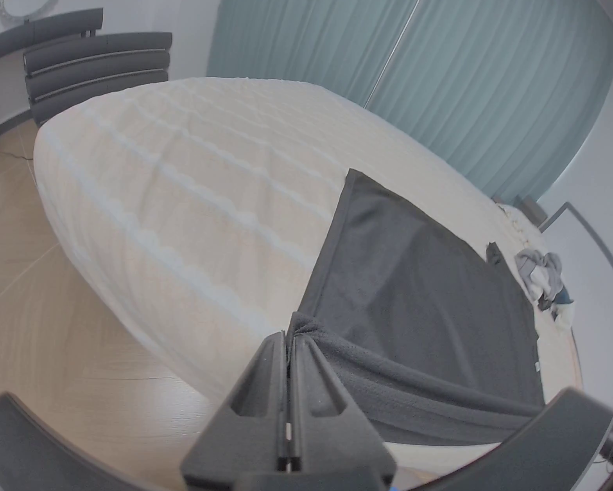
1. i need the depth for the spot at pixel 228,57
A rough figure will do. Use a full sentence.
Looking through the camera, the spot at pixel 228,57 is about 140 cm away.
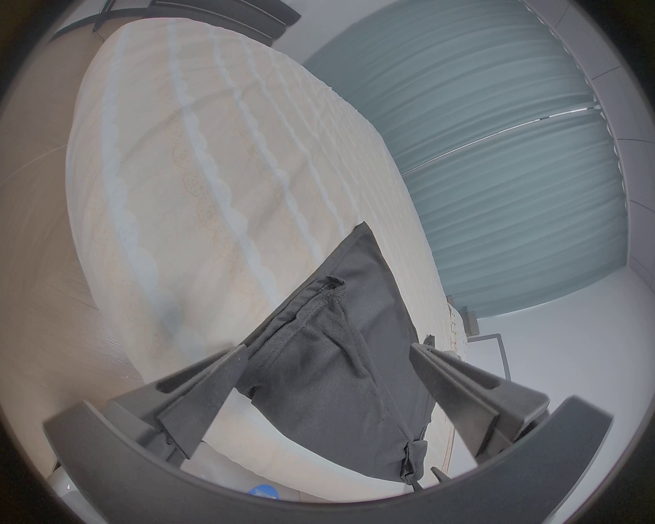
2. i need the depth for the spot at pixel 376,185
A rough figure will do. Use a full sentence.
Looking through the camera, the spot at pixel 376,185 is about 50 cm away.
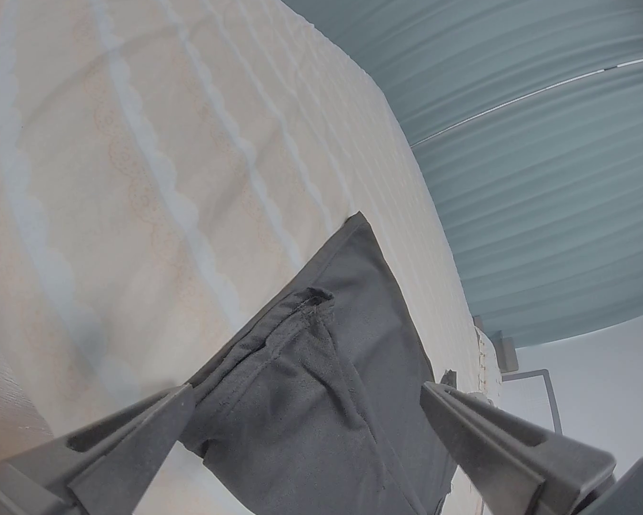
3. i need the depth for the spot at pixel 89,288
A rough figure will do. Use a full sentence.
Looking through the camera, the spot at pixel 89,288 is about 8 cm away.
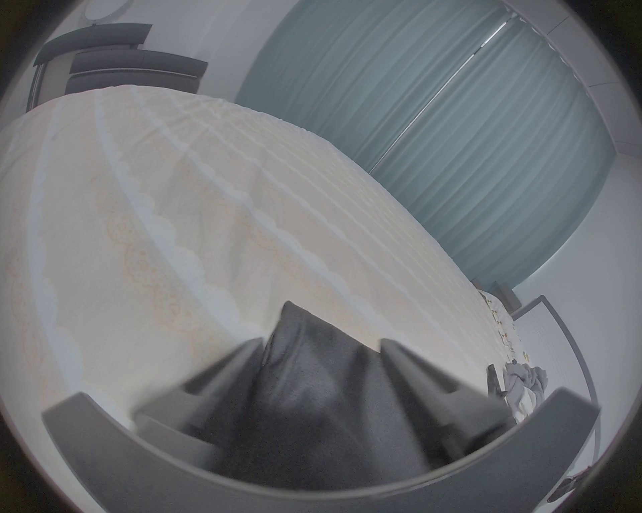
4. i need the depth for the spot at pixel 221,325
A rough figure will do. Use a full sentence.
Looking through the camera, the spot at pixel 221,325 is about 8 cm away.
